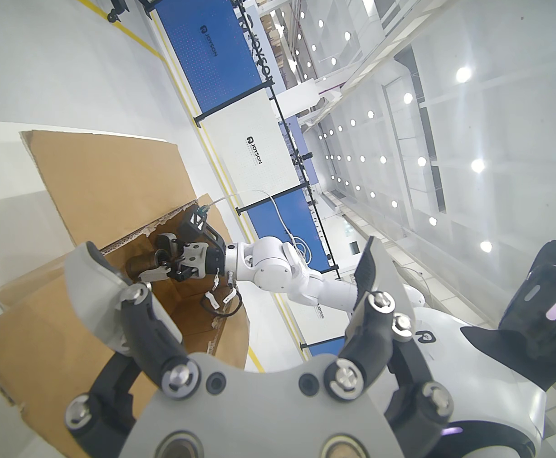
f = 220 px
whether the point at (x=241, y=174) is farther from the viewer than the point at (x=332, y=171) no
Given the point at (x=297, y=334) and the point at (x=250, y=59), return the one farther from the camera. Out of the point at (x=297, y=334) and the point at (x=250, y=59), the one further from the camera is the point at (x=297, y=334).
hey which is further back, the point at (x=468, y=315) or the point at (x=299, y=228) When the point at (x=468, y=315) and the point at (x=299, y=228) are compared by camera distance, the farther is the point at (x=468, y=315).
Estimate the distance between the camera and the point at (x=487, y=112). Report lengths in meters. The camera sees the point at (x=487, y=112) at a depth of 3.89 m.
The point at (x=241, y=174) to the point at (x=250, y=59), how far (meters)? The vector from the point at (x=241, y=174) to the point at (x=250, y=59) has a length of 1.41 m.
